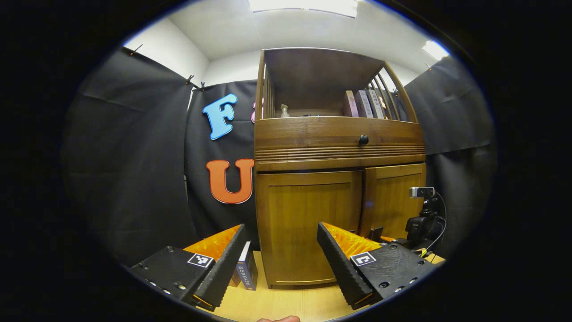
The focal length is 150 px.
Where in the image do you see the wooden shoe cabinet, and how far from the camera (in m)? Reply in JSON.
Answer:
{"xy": [339, 148], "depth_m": 0.330}

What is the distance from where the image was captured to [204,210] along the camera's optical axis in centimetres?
73.5

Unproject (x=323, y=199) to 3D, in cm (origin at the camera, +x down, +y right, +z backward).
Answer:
(10.4, 9.4, -32.6)

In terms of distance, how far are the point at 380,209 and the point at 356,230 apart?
95 millimetres

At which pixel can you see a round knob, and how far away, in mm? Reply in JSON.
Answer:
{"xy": [363, 140], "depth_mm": 315}

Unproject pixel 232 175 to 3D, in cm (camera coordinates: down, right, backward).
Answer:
(8.9, -29.7, -77.2)

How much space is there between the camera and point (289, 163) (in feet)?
1.08

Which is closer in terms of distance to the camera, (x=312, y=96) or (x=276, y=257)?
(x=276, y=257)

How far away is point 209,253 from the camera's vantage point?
77mm

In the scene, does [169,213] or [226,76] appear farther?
[226,76]

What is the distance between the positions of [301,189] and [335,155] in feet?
0.40

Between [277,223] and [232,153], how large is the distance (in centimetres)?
57.9

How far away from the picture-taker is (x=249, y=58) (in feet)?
4.17

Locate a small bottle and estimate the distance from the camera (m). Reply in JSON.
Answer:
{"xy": [283, 111], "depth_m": 0.674}

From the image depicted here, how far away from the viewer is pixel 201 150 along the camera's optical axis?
74.9 cm

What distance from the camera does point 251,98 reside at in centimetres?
80.2

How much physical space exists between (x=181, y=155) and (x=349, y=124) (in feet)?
2.62

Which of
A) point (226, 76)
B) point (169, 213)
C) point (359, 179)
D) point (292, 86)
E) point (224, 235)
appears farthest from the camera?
point (226, 76)

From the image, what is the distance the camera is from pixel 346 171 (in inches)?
12.86

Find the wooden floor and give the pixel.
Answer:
(286, 303)

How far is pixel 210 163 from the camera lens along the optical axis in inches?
29.70
